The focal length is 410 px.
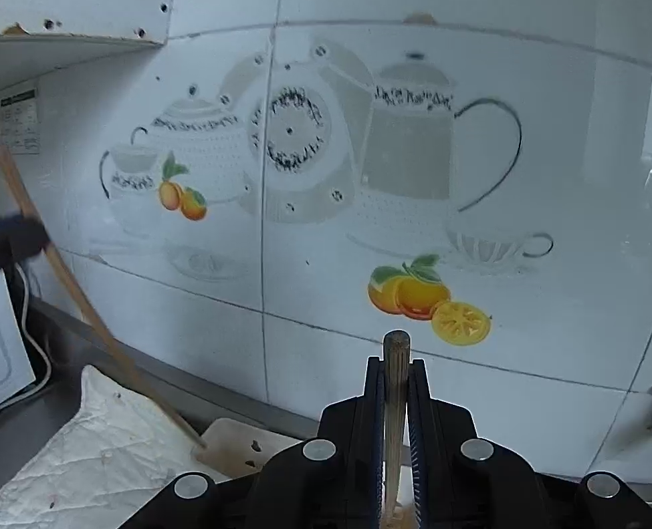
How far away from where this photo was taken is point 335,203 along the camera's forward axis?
0.31 meters

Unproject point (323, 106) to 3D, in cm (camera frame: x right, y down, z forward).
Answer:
(-0.4, -11.8, 29.3)

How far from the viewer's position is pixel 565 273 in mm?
257

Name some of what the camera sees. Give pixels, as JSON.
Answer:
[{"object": "chopstick", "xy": [395, 395]}]

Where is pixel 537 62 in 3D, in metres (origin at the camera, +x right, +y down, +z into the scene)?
(0.134, -0.136, 0.222)

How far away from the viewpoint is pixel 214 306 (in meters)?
0.40

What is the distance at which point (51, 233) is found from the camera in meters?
0.51

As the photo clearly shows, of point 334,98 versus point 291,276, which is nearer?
point 334,98

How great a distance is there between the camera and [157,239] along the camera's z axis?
407mm

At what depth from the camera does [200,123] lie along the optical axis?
1.122ft

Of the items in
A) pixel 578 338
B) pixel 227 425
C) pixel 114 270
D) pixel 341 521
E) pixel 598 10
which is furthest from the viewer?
pixel 114 270

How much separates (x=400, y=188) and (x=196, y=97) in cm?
20.1

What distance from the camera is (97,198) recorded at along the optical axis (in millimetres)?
434

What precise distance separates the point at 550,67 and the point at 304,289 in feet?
0.85

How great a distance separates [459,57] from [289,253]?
0.20 metres

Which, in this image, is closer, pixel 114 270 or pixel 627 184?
pixel 627 184

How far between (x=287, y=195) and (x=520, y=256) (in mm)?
186

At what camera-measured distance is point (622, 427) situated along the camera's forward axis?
0.877 feet
